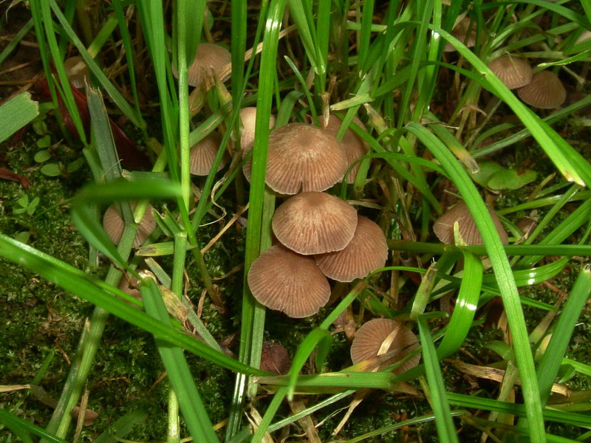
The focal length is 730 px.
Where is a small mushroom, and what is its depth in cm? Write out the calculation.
Position in the image: (288, 282)
Opposite edges: (252, 264), (326, 301)
Size in pixels = √((326 - 252)² + (301 - 264)²) = 83 px
Real size ≈ 1.8 cm
Depth = focal length · real size / size in pixels = 730 · 1.8 / 83 = 15.8 cm
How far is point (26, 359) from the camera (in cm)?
17.0
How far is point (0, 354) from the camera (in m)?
0.168
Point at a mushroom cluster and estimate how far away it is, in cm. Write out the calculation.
Position in the image: (311, 225)
Opposite edges: (311, 125), (311, 314)
Size in pixels = 314 - 125 = 189 px
Real size ≈ 4.2 cm
Depth = focal length · real size / size in pixels = 730 · 4.2 / 189 = 16.2 cm
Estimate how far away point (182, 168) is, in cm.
15.2
